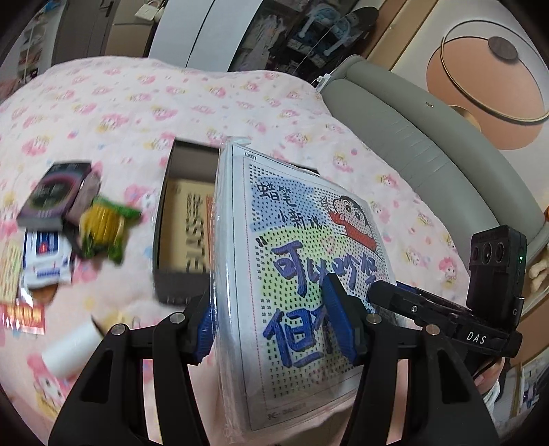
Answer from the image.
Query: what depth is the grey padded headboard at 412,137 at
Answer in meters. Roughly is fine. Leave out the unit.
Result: 0.75
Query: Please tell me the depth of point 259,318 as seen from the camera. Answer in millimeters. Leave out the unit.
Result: 94
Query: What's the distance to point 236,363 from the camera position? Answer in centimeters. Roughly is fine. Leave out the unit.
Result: 8
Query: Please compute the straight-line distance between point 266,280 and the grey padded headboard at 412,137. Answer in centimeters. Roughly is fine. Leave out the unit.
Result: 100
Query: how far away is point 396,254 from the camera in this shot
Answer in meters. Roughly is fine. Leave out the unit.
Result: 0.44
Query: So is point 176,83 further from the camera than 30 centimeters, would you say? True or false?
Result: True.
